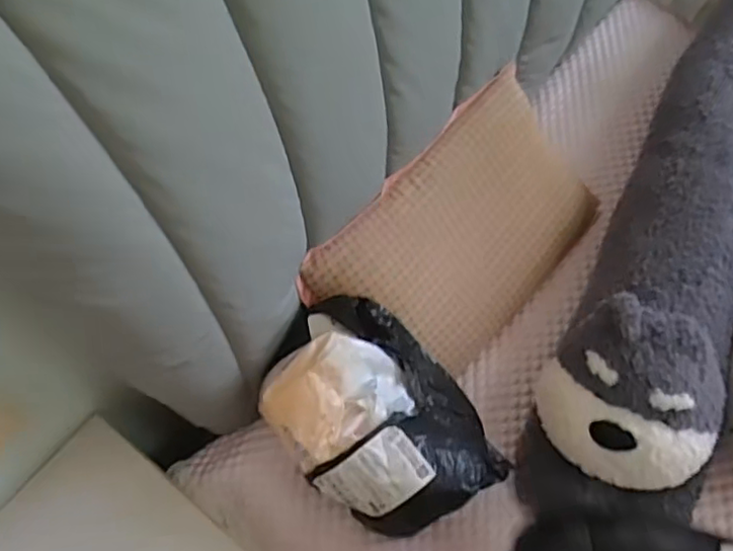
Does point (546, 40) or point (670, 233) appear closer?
point (670, 233)

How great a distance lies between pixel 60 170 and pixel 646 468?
2.120 feet

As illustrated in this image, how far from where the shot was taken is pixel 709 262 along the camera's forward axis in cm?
80.1

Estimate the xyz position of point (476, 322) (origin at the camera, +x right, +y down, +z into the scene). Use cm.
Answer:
(14.7, 6.3, 86.5)

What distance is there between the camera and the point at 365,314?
0.76 metres

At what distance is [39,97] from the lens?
0.42 m

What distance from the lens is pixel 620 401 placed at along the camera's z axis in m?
0.72

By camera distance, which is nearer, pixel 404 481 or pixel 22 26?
pixel 22 26

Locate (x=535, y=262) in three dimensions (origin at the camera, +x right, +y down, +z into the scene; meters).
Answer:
(0.239, -0.018, 0.914)

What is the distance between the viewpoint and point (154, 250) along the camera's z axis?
546mm

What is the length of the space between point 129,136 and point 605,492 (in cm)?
67.4

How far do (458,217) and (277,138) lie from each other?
343 mm

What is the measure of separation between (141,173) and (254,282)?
0.21 meters

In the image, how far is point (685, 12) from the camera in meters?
1.16

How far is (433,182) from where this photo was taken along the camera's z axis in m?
0.85

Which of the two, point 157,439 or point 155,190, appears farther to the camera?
point 157,439

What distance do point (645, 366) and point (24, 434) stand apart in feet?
2.35

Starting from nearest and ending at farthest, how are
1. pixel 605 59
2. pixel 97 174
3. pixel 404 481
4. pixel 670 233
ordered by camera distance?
pixel 97 174, pixel 404 481, pixel 670 233, pixel 605 59

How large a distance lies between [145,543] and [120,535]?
32mm

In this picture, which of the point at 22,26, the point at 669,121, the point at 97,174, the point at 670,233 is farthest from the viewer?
the point at 669,121

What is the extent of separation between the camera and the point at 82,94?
43.1cm

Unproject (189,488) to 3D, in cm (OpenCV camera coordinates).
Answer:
(-23.5, 28.3, 85.7)

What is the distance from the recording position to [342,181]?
721 millimetres
